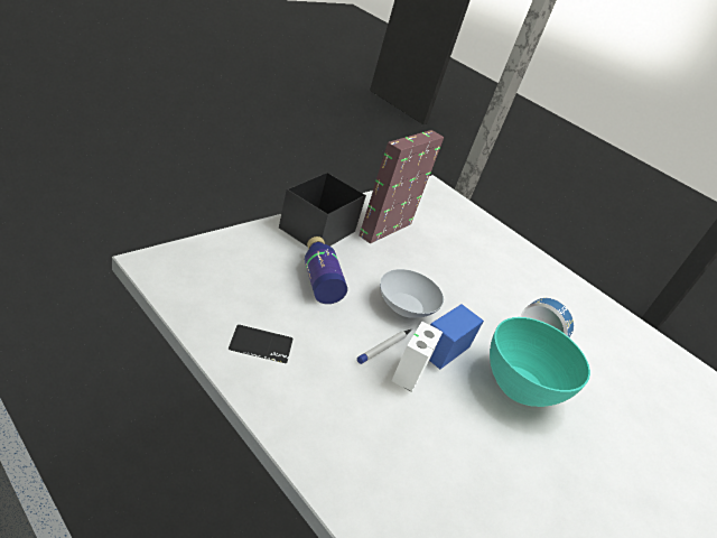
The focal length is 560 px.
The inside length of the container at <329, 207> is 11.8 centimeters.
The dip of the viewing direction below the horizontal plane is 36 deg.
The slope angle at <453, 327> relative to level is 0 deg.
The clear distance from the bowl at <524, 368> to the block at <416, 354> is 8.1 centimeters.
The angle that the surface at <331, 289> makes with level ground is 90 deg.
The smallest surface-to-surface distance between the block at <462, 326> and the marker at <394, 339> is 3.0 centimeters.
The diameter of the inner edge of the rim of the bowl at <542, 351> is 14.4 centimeters.
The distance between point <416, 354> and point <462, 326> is 11.8 centimeters.
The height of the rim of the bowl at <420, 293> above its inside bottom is 3.4 centimeters.
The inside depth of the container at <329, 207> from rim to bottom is 8.4 centimeters.
